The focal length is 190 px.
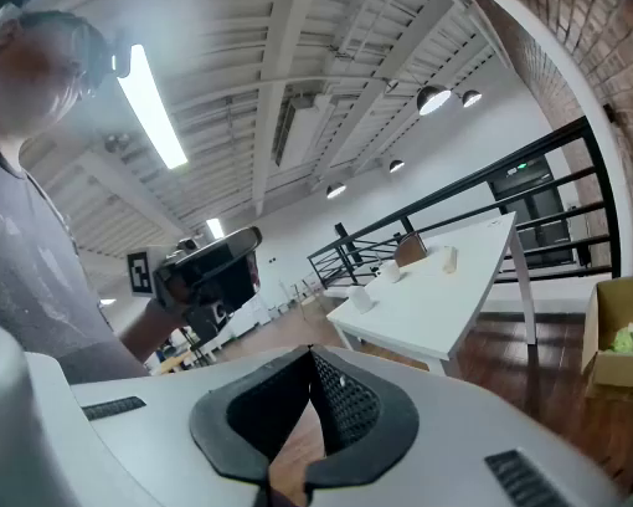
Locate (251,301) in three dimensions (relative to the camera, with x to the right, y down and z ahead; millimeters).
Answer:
(-1687, 1243, 4620)

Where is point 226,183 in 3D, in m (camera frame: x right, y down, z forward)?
(-1.682, -1.327, 3.200)

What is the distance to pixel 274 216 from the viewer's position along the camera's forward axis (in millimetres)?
5221

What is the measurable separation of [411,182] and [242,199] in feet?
17.66

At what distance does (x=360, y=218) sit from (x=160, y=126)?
5671 millimetres

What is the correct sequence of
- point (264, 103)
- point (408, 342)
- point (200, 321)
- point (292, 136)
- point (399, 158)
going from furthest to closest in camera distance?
point (399, 158) > point (292, 136) > point (264, 103) > point (408, 342) > point (200, 321)

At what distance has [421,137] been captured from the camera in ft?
15.65

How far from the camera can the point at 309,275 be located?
202.61 inches

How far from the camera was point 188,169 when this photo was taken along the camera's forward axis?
7.331 feet

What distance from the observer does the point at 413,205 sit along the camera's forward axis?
4.612 ft

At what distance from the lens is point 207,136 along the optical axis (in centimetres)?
193.3

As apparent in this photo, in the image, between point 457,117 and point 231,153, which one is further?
point 457,117

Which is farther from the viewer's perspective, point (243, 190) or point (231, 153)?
point (243, 190)

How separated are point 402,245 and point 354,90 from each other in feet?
10.04

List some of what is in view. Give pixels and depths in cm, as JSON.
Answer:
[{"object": "table", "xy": [449, 300], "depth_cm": 43.0}, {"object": "white cup", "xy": [360, 300], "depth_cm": 65.9}]

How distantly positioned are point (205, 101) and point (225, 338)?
494.6cm

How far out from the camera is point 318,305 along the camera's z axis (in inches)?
153.27

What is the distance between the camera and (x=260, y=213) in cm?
494.9
